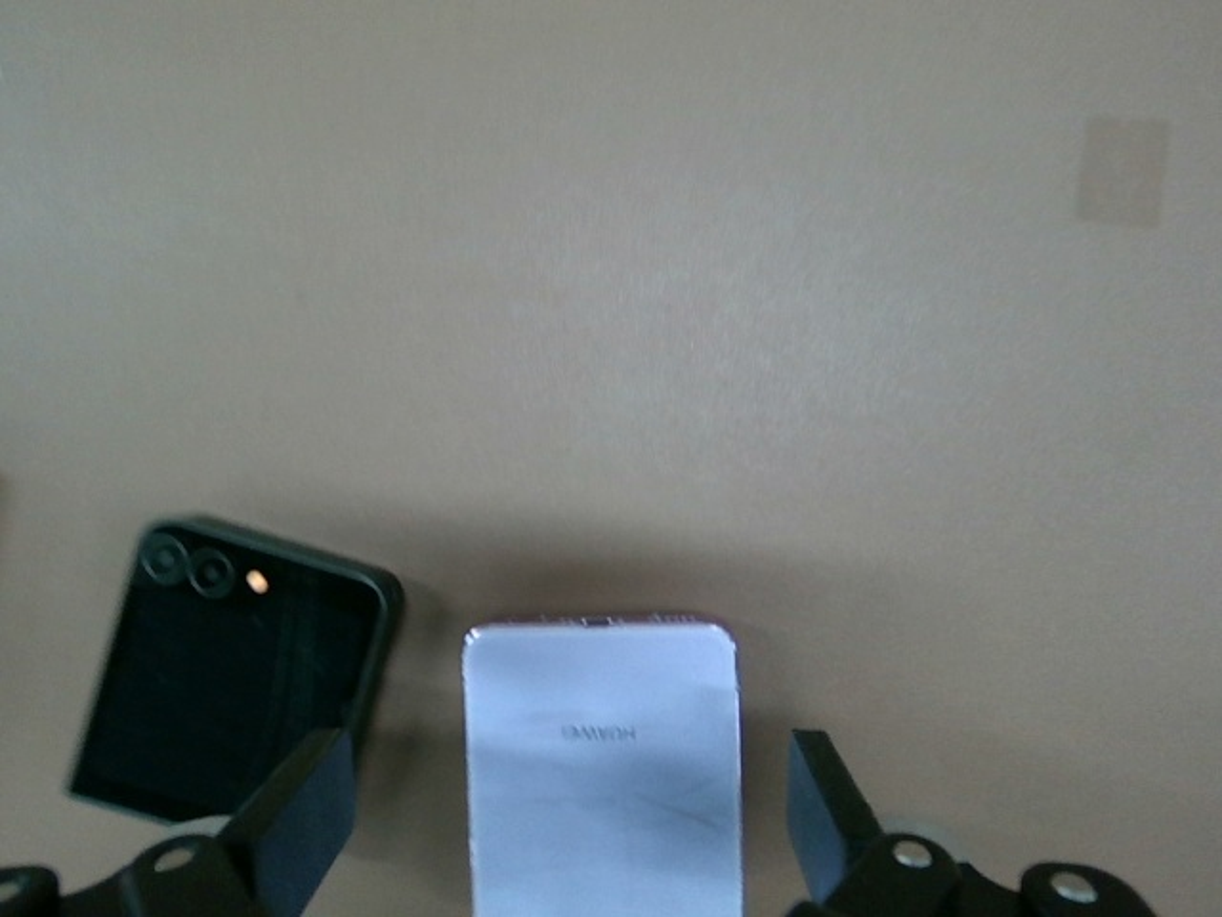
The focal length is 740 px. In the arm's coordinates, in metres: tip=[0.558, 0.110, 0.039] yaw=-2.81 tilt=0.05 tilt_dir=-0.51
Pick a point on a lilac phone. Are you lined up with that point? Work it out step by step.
Lilac phone: at (602, 763)
Spot straight below the gripper: (581, 701)
Gap right in the picture ≈ 0.006 m
Gap up in the picture ≈ -0.017 m
Picture right, in the arm's axes = (cos(yaw), sin(yaw)) = (cos(-2.81), sin(-2.81)) = (-0.946, -0.326)
Picture up, in the arm's axes = (-sin(yaw), cos(yaw)) = (0.326, -0.946)
Move = gap right · picture right + gap up · picture up = 0.006 · (-0.946, -0.326) + (-0.017) · (0.326, -0.946) = (-0.011, 0.014) m
Target = tip + move = (0.558, 0.110) + (-0.011, 0.014) = (0.547, 0.124) m
Distance to move = √((-0.011)² + 0.014²) = 0.018 m
Lined up (within 0.02 m)? 0.018 < 0.02, so yes
